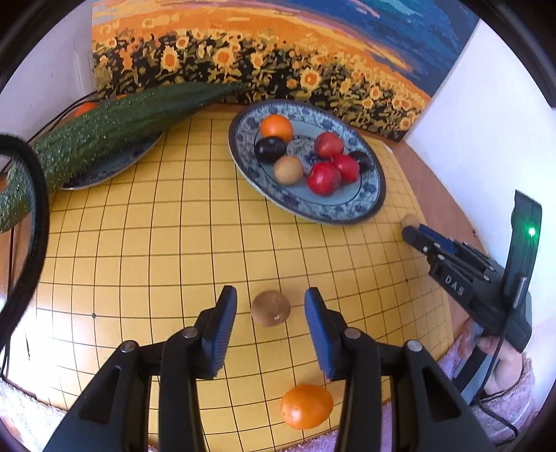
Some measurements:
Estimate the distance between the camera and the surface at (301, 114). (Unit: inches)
approximately 9.2 inches

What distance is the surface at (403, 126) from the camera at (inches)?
approximately 11.2 inches

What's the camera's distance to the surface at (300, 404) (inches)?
approximately 3.9 inches

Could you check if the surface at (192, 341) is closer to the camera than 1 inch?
no

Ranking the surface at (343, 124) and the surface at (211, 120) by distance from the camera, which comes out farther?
the surface at (343, 124)

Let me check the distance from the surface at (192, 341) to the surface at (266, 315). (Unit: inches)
approximately 2.4 inches

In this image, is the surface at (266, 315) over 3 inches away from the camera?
yes

